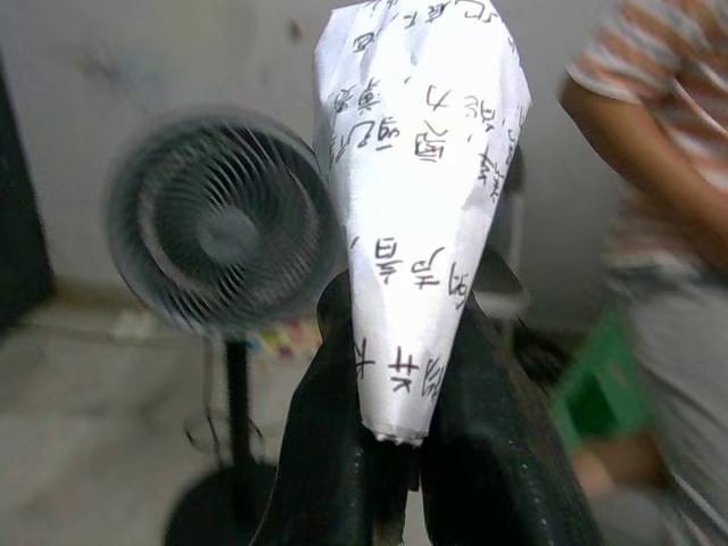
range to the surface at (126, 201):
0.490 m
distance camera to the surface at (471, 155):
0.062 m
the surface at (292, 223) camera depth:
0.535 m
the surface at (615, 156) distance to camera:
0.674 m
